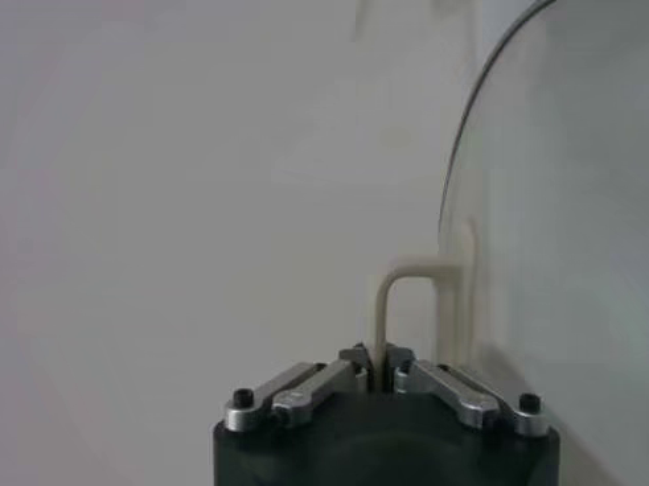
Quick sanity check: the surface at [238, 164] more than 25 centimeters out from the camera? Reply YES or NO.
YES
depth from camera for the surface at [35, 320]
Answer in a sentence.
The distance between the lens and the surface at [35, 320] is 57.8 centimeters.
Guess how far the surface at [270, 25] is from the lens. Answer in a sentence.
The photo places the surface at [270, 25] at a depth of 55.4 centimeters.
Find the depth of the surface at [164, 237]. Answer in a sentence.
The photo places the surface at [164, 237] at a depth of 56.9 centimeters.
